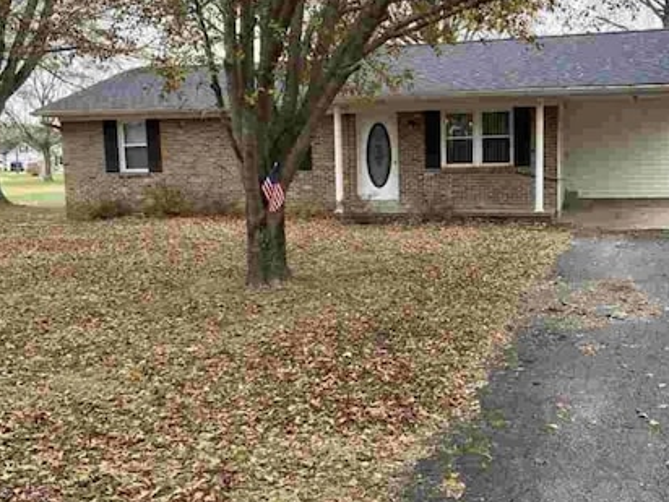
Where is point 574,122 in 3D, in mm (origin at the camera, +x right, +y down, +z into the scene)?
(5594, -2995, 16343)

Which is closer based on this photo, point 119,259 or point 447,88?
point 119,259

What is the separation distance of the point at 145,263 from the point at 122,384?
5068 millimetres

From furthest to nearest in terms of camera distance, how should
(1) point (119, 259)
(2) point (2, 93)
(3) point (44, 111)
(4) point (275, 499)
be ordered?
(2) point (2, 93), (3) point (44, 111), (1) point (119, 259), (4) point (275, 499)

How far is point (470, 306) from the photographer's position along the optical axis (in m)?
7.05

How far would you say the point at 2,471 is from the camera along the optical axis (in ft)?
12.5

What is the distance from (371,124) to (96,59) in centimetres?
791

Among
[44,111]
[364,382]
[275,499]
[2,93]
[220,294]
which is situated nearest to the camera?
[275,499]

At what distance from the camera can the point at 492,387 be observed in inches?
189

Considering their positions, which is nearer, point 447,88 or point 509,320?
point 509,320

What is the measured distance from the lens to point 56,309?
7487mm

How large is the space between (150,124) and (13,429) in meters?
13.5

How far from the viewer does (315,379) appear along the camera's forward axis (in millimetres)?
5042

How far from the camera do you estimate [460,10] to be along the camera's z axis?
719 cm

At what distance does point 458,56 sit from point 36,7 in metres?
11.5

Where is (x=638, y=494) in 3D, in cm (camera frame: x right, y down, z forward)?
(139, 111, 323)

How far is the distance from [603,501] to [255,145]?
5294 millimetres

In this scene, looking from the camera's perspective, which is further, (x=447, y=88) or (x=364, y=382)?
(x=447, y=88)

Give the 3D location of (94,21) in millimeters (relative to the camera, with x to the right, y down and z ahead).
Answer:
(-5531, -5319, 16942)

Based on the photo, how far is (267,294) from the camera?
7.69m

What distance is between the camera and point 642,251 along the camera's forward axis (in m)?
10.4

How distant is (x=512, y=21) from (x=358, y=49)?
97.0 inches

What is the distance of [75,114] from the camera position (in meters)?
17.1
